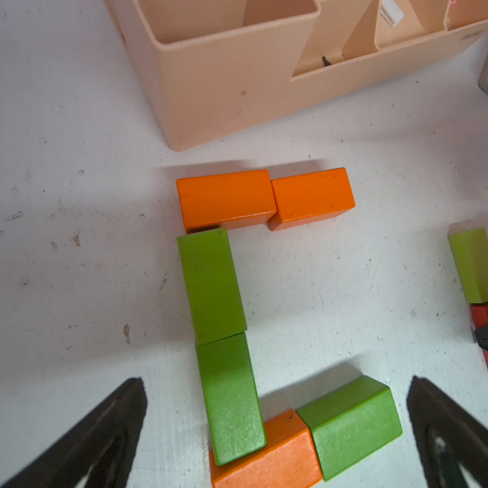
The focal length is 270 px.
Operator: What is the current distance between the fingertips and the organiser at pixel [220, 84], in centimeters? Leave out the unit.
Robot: 13.8
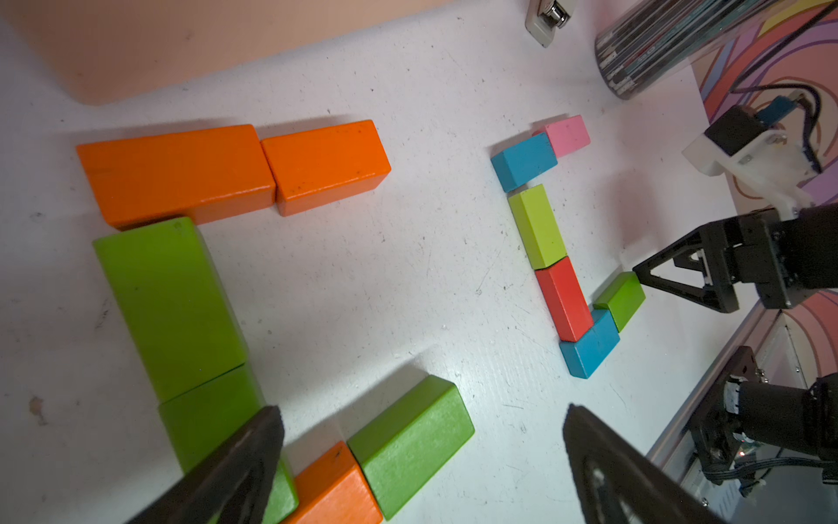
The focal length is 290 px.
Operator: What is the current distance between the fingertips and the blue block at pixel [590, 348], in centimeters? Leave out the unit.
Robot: 20.0
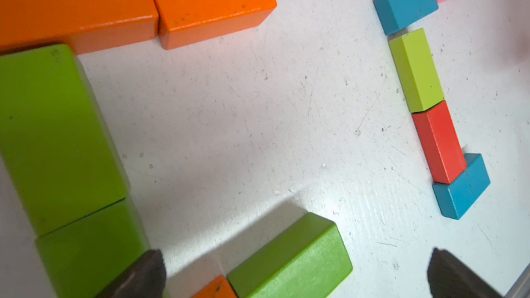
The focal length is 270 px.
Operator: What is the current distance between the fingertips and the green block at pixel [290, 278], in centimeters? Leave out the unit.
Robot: 4.8
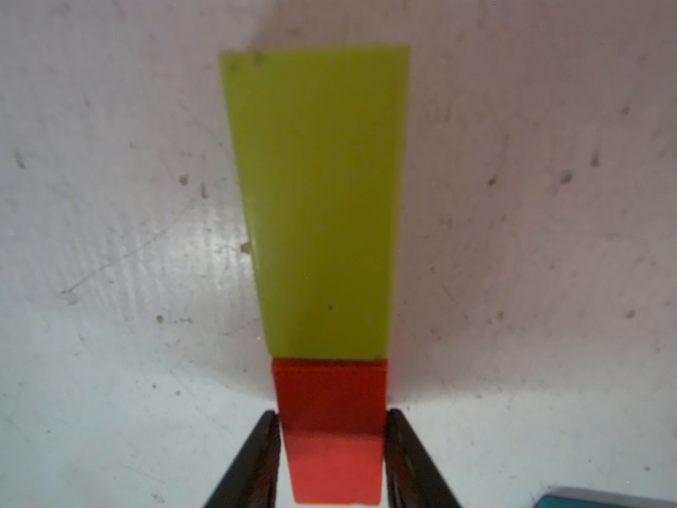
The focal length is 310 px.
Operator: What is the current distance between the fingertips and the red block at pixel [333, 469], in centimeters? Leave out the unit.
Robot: 1.3
